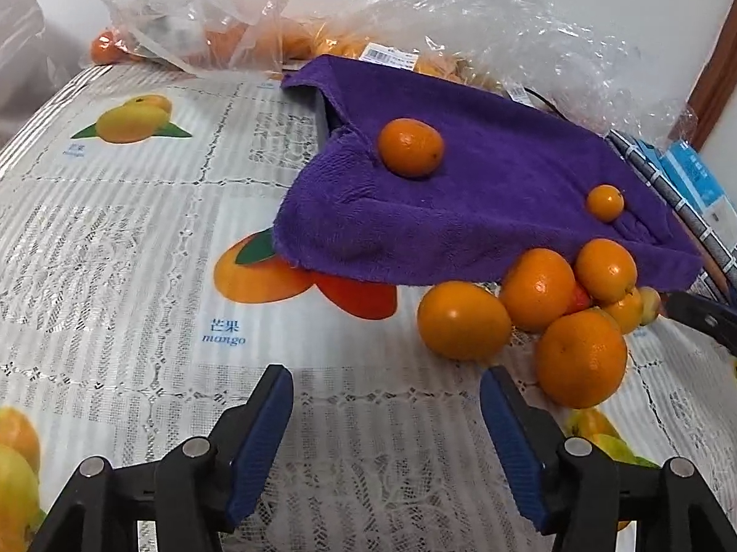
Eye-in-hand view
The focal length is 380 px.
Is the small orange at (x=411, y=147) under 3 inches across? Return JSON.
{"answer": true}

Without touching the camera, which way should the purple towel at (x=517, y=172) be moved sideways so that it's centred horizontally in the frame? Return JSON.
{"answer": "left"}

